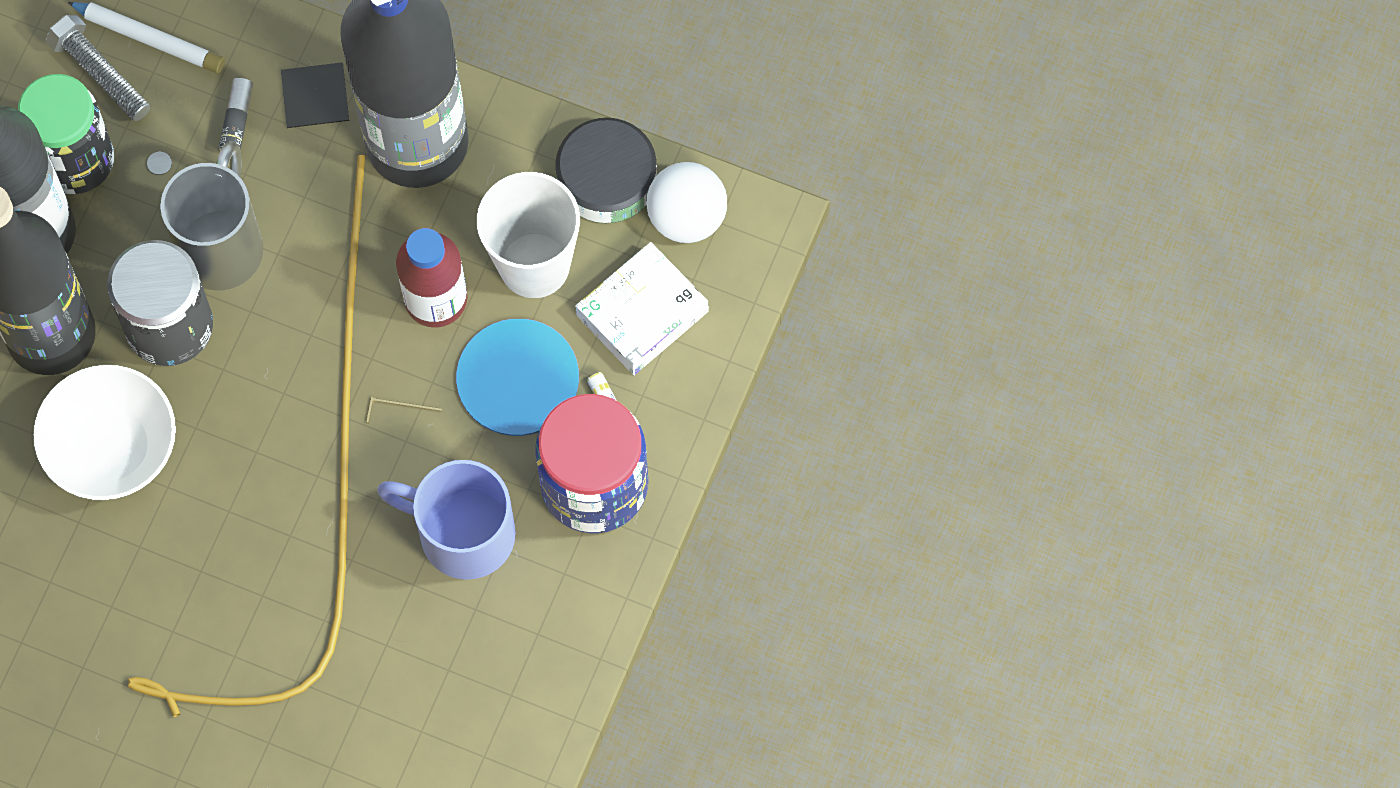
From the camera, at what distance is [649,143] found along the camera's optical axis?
11.892ft

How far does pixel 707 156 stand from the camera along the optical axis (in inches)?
143.91

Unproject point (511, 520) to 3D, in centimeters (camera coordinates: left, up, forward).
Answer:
(15.3, -10.3, 350.0)

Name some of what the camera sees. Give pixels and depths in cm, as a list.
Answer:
- bolt [95, 64]: 366.2 cm
- tile [314, 95]: 367.5 cm

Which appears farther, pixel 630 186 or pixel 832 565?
pixel 832 565

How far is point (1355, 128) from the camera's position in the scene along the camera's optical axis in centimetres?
435.3

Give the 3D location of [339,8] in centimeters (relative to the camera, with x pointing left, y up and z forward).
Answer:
(36.8, 39.4, 440.8)

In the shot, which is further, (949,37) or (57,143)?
(949,37)

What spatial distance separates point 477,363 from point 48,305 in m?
0.37

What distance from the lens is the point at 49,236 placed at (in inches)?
134.81

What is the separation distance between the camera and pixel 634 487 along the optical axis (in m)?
3.48

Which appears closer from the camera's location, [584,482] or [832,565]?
[584,482]

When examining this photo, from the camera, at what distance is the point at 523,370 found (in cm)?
359.2

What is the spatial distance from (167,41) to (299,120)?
0.435 feet

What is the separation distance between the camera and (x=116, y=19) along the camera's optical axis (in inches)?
145.09

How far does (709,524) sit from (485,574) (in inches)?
28.19

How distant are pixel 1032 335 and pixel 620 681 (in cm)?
91.8

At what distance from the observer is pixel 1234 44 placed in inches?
172.58
